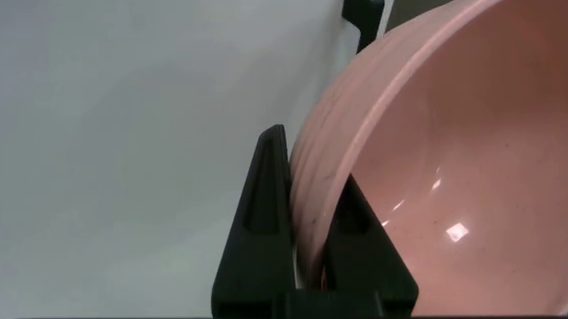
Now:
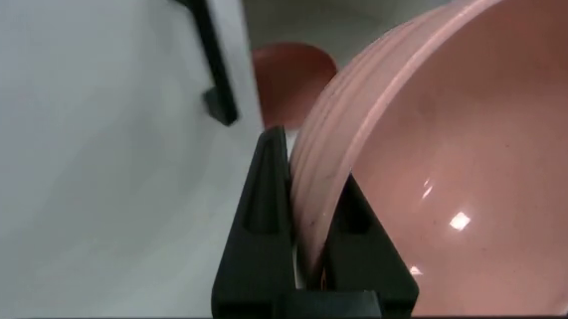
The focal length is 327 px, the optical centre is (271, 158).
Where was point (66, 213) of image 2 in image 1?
[197, 159]
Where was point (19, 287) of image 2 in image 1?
[142, 206]
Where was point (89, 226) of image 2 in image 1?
[203, 175]
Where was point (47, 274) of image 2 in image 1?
[161, 203]
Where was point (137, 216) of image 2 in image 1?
[234, 181]
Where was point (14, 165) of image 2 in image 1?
[190, 109]
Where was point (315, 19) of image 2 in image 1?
hidden
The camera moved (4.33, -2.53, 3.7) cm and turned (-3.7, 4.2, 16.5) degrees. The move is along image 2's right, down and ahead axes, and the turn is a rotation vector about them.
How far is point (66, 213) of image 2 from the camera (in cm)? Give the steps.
Same point in image 1: (197, 159)
Lens distortion: small
Corrected for the turn = (197, 159) rotated by (3.7, -4.2, -16.5) degrees = (172, 163)
Parallax in x = 172 - 66 = 106 px
Pixels from centre = 172 - 271 = -99 px
Depth = (focal length × move right - pixels from centre × move ahead) / parallax = (327 × 4.33 - (-99) × 3.7) / 106 = (1415.91 - (-366.3)) / 106 = 1782.21 / 106 = 16.8 cm
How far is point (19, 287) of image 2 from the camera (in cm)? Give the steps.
Same point in image 1: (142, 206)
Lens distortion: small
Corrected for the turn = (142, 206) rotated by (3.7, -4.2, -16.5) degrees = (132, 225)
Parallax in x = 132 - 19 = 113 px
Pixels from centre = 132 - 271 = -139 px
Depth = (focal length × move right - pixels from centre × move ahead) / parallax = (327 × 4.33 - (-139) × 3.7) / 113 = (1415.91 - (-514.3)) / 113 = 1930.21 / 113 = 17.1 cm
